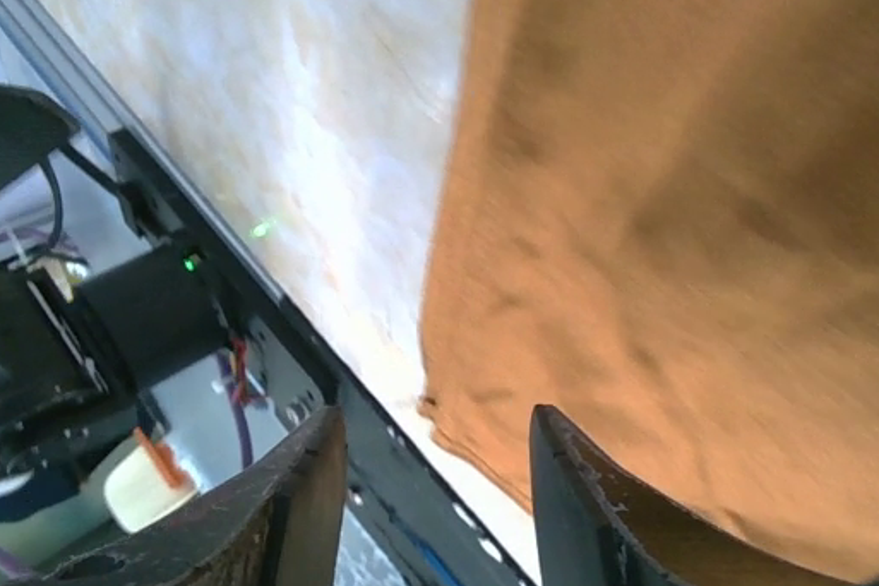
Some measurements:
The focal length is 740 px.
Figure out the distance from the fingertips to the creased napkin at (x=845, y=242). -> about 80 mm
